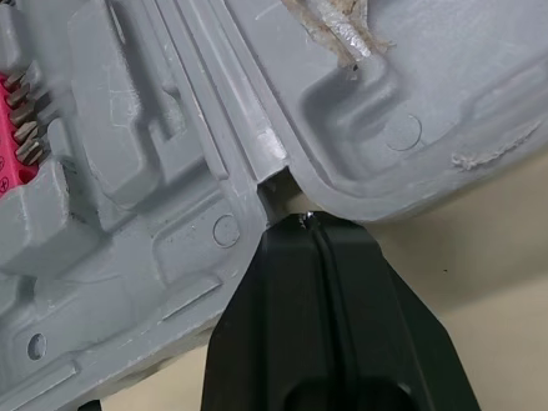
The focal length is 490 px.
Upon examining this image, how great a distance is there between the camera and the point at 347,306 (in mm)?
67

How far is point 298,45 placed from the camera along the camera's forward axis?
0.105 m

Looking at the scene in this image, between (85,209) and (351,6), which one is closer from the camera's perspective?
(351,6)

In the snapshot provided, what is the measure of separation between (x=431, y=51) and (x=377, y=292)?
66mm

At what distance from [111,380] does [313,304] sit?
0.067 meters

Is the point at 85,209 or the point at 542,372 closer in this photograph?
the point at 542,372

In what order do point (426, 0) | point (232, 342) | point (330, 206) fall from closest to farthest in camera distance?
point (232, 342) < point (330, 206) < point (426, 0)

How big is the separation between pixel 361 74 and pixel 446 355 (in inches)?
2.60

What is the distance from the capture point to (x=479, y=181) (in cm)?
8.5

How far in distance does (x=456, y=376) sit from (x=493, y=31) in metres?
0.078

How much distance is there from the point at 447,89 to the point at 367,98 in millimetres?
17

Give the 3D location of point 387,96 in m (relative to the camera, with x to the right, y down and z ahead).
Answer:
(0.026, -0.025, 0.112)

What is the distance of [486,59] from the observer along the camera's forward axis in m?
0.105

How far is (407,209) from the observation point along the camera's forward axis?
0.088 metres

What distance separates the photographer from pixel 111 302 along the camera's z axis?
0.136 m

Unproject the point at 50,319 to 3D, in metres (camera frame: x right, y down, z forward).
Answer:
(-0.067, 0.034, 0.145)

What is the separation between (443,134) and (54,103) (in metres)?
0.128

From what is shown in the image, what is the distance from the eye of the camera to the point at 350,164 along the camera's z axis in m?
0.106

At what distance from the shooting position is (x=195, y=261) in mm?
125

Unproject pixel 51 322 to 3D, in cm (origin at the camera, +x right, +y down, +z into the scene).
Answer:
(-6.6, 3.5, 14.5)

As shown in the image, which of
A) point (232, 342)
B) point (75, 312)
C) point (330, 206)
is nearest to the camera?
point (232, 342)

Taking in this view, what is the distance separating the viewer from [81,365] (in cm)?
11.4

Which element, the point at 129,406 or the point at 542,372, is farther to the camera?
the point at 129,406
